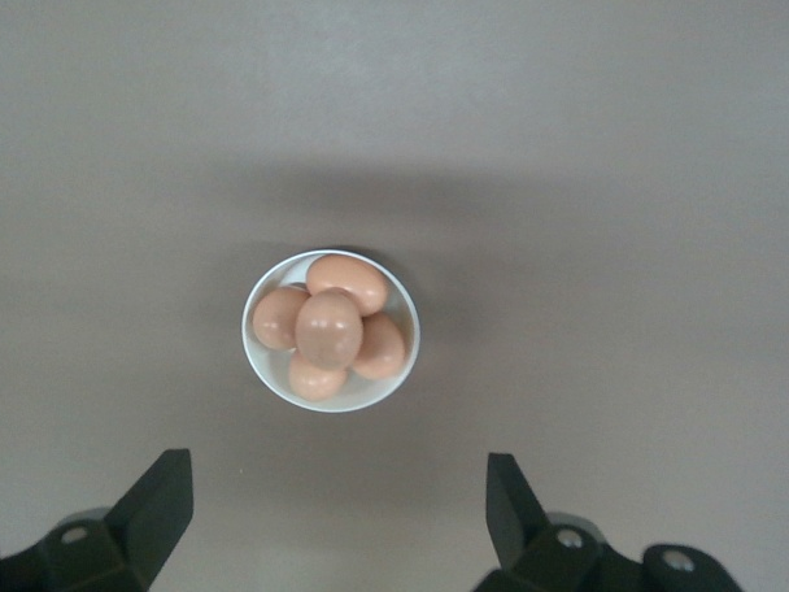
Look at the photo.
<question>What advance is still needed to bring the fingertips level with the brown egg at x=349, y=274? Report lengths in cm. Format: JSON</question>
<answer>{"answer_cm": 17.0}</answer>
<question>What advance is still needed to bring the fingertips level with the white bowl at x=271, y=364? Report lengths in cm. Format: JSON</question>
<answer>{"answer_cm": 19.1}</answer>
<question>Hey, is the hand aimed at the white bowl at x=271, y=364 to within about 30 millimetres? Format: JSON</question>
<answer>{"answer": false}</answer>
